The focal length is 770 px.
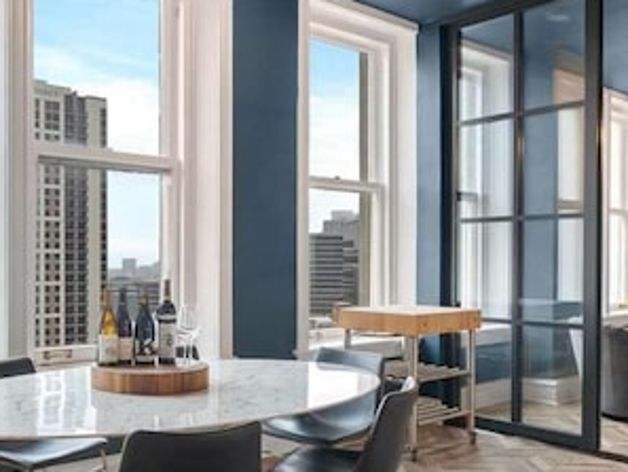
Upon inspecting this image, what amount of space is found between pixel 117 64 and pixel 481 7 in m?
2.75

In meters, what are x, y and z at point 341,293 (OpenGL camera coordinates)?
(0.18, -0.41, -5.60)

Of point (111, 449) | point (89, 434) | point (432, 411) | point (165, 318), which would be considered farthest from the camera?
point (432, 411)

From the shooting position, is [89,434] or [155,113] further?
[155,113]

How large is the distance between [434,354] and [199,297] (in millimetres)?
2087

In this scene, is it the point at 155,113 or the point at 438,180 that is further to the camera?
the point at 438,180

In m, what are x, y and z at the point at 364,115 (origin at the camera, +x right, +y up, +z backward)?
(0.34, 0.88, -5.95)

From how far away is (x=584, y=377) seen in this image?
5168 millimetres

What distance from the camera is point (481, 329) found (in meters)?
5.59

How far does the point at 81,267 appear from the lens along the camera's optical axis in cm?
396

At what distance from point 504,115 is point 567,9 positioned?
0.73 m

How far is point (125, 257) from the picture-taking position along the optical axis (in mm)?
4207

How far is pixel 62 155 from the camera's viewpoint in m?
3.86

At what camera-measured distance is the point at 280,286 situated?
191 inches

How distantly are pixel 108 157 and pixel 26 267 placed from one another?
2.79 ft

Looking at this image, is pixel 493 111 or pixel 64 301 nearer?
pixel 64 301

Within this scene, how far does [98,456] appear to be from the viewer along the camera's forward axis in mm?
3336

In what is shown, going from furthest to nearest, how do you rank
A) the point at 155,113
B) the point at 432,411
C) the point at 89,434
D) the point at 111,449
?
the point at 432,411
the point at 155,113
the point at 111,449
the point at 89,434

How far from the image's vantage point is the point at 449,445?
5.18 m

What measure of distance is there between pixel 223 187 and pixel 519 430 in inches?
105

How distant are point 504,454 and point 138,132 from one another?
3.01m

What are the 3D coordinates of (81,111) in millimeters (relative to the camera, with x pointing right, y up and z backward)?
(-1238, 668, -4030)

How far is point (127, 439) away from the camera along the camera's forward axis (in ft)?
6.05
